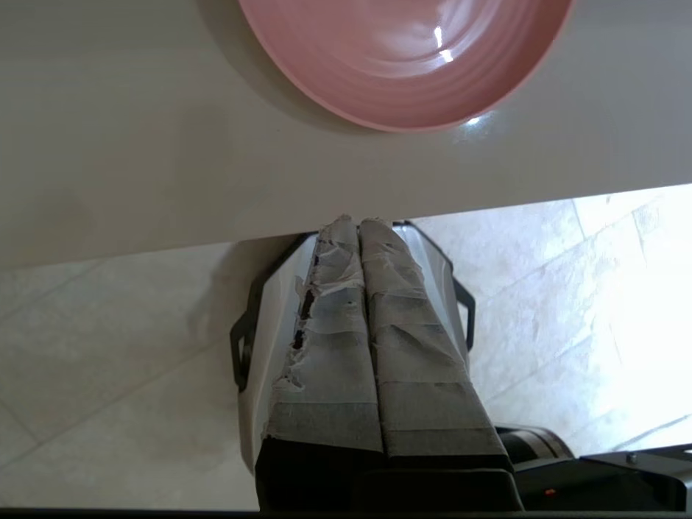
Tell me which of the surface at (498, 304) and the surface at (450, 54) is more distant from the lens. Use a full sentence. In this photo, of the surface at (498, 304) and the surface at (450, 54), the more distant one is the surface at (498, 304).
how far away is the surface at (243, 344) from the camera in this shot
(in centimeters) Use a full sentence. The distance from the camera to the surface at (243, 344) is 104.3 centimeters.
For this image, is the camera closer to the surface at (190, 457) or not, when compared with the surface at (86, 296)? no
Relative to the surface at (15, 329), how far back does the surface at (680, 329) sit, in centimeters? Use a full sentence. In this image, the surface at (680, 329) is behind the surface at (15, 329) by roughly 56.9 centimeters.
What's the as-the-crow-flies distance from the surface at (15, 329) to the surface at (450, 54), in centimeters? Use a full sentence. The 3D distance between the surface at (15, 329) and the surface at (450, 54) comes to 123.8 centimeters.
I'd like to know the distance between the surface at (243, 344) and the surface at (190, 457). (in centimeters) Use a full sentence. Measured point to point, the surface at (243, 344) and the surface at (190, 457) are 52.8 centimeters apart.
